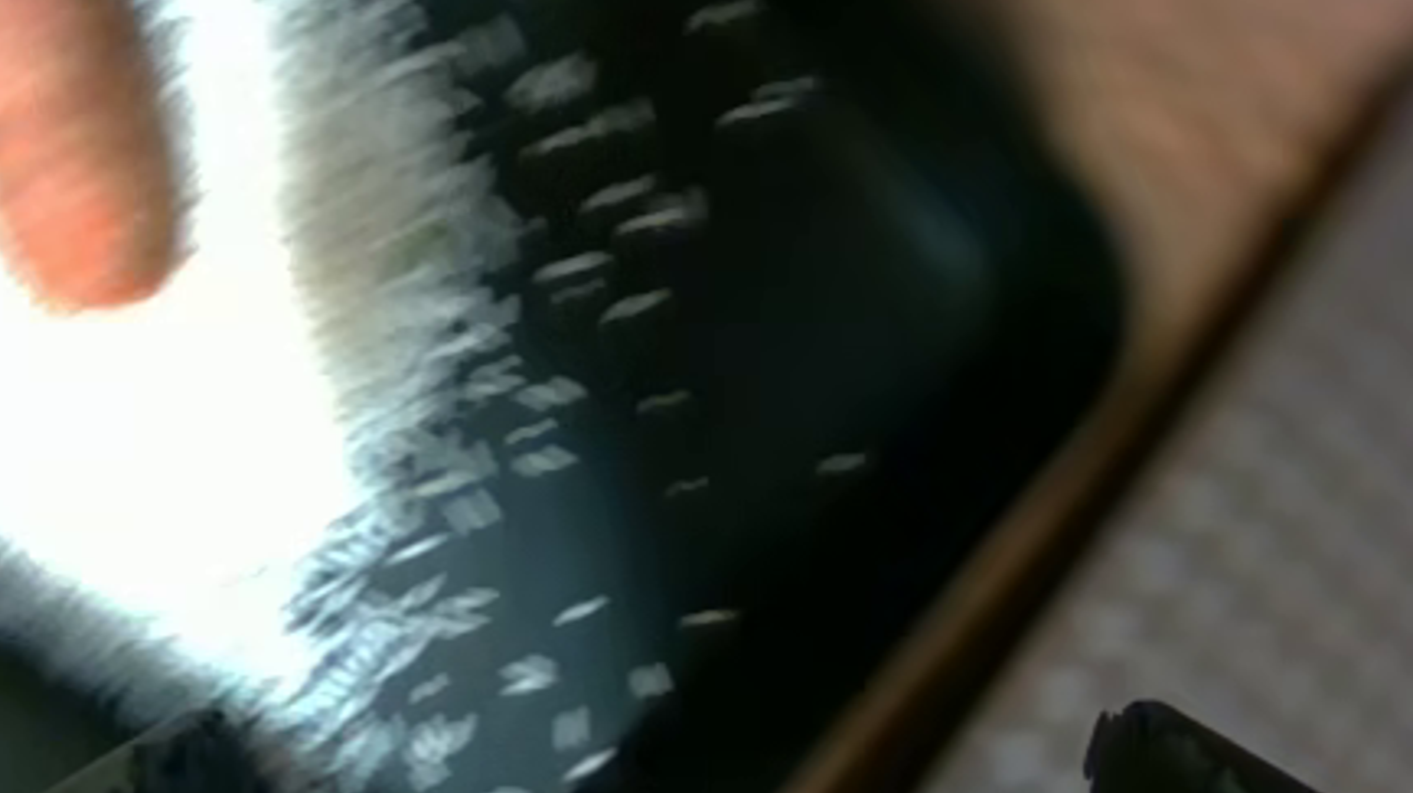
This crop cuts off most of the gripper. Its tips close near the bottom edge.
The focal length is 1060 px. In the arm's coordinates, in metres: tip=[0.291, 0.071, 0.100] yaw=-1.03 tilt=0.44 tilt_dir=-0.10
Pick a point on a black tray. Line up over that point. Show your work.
Black tray: pixel (892, 327)
Where the gripper would land: (504, 506)
Error right in the image ~ 0.078 m
Error up in the image ~ 0.033 m
Image right, in the arm's axes = (cos(yaw), sin(yaw)) = (cos(-1.03), sin(-1.03)) = (0.515, -0.857)
Image up, in the arm's axes = (-sin(yaw), cos(yaw)) = (0.857, 0.515)
Move = error right * image right + error up * image up = 0.078 * (0.515, -0.857) + 0.033 * (0.857, 0.515) = (0.068, -0.050) m
Goal = tip + move = (0.291, 0.071) + (0.068, -0.050) = (0.359, 0.021) m
Length of the move = sqrt(0.068**2 + (-0.050)**2) = 0.084 m
Already lined up (within 0.02 m)? 0.084 >= 0.02, so no
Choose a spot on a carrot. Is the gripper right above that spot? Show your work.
Carrot: pixel (73, 148)
Where the gripper would land: (504, 506)
Error right in the image ~ -0.064 m
Error up in the image ~ 0.060 m
Image right, in the arm's axes = (cos(yaw), sin(yaw)) = (cos(-1.03), sin(-1.03)) = (0.515, -0.857)
Image up, in the arm's axes = (-sin(yaw), cos(yaw)) = (0.857, 0.515)
Move = error right * image right + error up * image up = -0.064 * (0.515, -0.857) + 0.060 * (0.857, 0.515) = (0.018, 0.086) m
Goal = tip + move = (0.291, 0.071) + (0.018, 0.086) = (0.309, 0.157) m
Length of the move = sqrt(0.018**2 + 0.086**2) = 0.088 m
Lined up (within 0.02 m)? 0.088 >= 0.02, so no
